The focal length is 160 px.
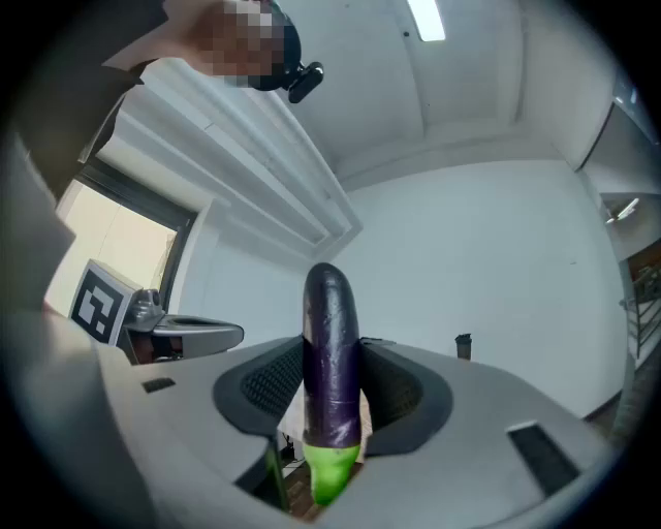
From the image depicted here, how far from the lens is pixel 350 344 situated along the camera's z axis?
0.098 metres

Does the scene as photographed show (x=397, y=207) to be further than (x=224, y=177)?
Yes

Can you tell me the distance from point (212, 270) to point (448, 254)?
153.6 cm

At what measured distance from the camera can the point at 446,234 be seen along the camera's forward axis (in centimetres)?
103.3

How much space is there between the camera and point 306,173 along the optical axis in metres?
1.465

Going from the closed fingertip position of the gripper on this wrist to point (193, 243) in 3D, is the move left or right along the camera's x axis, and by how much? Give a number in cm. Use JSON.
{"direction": "left", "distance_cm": 68.7}

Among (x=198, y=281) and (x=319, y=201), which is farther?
(x=319, y=201)

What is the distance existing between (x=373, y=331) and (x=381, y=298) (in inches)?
10.21

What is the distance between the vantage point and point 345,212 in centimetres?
119.9

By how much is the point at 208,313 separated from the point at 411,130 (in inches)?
104.05

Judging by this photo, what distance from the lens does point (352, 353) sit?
97 millimetres

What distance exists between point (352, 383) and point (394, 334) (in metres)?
1.119

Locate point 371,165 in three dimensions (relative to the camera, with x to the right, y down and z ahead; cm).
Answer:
(51.9, -124.2, 178.7)

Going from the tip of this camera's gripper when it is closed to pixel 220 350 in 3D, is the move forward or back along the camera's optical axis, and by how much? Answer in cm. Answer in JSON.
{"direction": "forward", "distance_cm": 2.7}

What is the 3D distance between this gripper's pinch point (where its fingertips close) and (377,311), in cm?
113.3

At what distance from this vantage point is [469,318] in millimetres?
800

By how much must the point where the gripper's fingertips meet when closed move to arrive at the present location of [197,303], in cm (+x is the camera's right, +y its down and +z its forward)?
(-63.4, 14.4, 49.6)

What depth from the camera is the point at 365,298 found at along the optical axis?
1.214 m

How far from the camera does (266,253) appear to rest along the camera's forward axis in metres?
1.090

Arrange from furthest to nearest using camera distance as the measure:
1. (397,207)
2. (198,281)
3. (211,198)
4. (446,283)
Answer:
(397,207) > (446,283) > (211,198) > (198,281)

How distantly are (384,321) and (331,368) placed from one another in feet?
3.712

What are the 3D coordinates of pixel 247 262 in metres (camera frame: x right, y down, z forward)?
(-0.538, 0.005, 0.931)

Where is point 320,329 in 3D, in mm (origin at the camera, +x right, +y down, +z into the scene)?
(-7, 45, 99)

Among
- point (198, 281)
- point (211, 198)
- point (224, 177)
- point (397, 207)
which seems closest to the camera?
point (198, 281)

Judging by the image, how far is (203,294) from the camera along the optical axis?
641 mm

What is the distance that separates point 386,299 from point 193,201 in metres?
1.452
